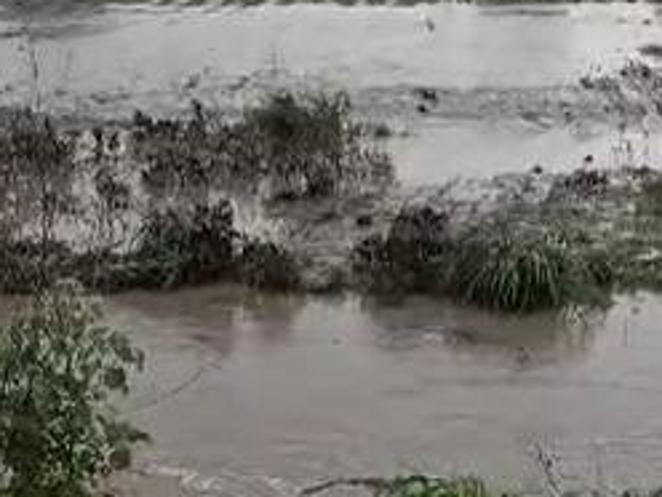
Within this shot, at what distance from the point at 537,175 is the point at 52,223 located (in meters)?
4.61

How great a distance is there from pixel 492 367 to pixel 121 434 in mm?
3946

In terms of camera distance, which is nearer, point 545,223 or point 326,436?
point 326,436

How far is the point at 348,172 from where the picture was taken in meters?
16.1

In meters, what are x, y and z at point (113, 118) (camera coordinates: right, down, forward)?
(-2.57, -1.54, 20.81)

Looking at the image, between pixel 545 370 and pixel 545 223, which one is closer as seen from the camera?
pixel 545 370

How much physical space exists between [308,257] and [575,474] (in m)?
4.75

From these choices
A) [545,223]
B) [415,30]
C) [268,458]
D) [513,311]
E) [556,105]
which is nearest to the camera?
[268,458]

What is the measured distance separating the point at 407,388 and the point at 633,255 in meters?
3.12

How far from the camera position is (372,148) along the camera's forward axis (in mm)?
17876

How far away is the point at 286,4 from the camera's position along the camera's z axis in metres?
40.3

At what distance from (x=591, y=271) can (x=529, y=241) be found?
46 centimetres

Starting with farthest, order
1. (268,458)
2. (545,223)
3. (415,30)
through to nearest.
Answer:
(415,30) → (545,223) → (268,458)

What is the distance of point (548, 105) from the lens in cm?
2132

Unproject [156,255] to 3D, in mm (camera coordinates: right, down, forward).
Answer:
(-1208, 43, 12217)

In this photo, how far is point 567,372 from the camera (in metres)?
9.94

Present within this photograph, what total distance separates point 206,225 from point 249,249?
0.34 metres

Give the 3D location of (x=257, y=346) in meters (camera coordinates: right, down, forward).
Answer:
(-0.45, 0.59, 10.77)

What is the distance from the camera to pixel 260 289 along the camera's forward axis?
11942 millimetres

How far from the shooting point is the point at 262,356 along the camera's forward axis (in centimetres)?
1054

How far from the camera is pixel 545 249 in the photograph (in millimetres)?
11411

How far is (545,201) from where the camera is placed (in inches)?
569

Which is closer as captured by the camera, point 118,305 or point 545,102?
point 118,305
